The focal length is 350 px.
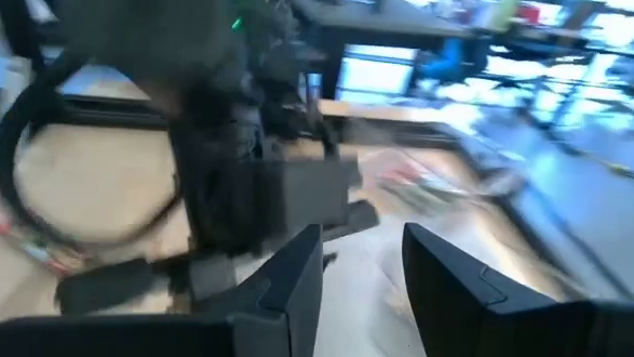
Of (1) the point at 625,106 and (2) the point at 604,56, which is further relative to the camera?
(1) the point at 625,106

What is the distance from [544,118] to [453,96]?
35.09 inches

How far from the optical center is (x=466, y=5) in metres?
2.31

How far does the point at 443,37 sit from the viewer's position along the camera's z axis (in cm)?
94.7

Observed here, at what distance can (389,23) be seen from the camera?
2.936 feet

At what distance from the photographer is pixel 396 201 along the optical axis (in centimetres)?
54.2

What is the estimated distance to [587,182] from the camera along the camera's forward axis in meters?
2.53

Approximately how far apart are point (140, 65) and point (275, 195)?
76 mm

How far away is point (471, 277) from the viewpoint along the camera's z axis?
0.07 meters

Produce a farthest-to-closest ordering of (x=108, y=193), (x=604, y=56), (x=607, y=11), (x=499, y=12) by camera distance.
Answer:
(x=604, y=56), (x=607, y=11), (x=499, y=12), (x=108, y=193)

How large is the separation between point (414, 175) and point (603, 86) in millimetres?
3881

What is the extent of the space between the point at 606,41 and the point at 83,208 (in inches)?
141.74

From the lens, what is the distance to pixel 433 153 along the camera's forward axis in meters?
0.68

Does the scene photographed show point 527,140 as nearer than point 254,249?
No

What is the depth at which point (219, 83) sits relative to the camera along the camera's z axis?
6.49 inches

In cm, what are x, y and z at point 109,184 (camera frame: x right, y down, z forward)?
(-28.3, 0.8, 48.6)

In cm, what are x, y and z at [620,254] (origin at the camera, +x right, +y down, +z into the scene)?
(176.0, 44.2, 194.4)

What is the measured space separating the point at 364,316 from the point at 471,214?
0.888 ft

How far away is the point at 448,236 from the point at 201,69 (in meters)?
0.44

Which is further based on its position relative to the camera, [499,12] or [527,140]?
[527,140]

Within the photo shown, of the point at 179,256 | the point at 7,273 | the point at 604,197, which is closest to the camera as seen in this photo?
the point at 179,256

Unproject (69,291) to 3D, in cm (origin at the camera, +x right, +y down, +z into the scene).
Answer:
(-9.6, 4.4, 13.8)

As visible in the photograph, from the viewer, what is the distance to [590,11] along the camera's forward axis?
8.157 ft
